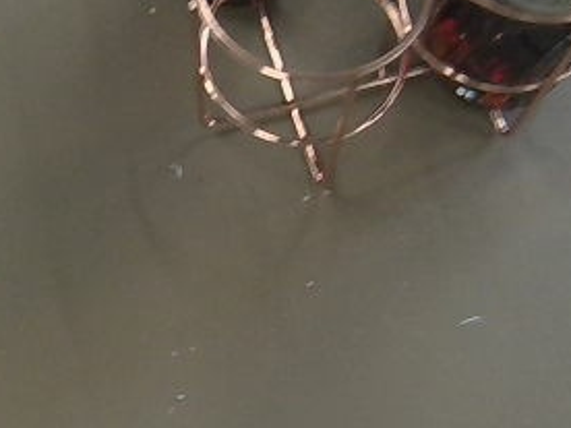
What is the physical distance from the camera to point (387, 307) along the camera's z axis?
1.420 ft

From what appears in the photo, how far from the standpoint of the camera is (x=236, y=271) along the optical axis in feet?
1.422

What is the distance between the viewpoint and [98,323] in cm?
42.2

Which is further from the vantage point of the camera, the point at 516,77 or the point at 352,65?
the point at 352,65

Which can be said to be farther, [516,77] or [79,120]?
[79,120]

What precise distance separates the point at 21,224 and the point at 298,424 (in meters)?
0.154

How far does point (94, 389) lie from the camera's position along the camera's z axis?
41.2 cm

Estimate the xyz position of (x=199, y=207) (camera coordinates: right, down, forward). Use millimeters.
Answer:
(-40, -3, 442)

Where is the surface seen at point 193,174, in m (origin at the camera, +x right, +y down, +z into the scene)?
(-0.043, -0.018, 0.447)

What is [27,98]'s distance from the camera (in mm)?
453

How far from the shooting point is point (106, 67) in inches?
18.15

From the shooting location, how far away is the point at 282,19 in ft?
1.556

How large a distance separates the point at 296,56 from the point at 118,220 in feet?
0.385

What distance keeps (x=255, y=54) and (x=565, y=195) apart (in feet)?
0.515

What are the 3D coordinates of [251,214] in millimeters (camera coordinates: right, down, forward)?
(-16, 0, 442)

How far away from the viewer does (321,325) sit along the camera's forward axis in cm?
42.8

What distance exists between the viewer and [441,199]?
0.450 metres

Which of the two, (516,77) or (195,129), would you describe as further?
(195,129)

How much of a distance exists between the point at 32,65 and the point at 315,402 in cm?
20.9

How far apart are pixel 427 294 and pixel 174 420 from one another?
125 mm

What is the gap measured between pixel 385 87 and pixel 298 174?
60mm
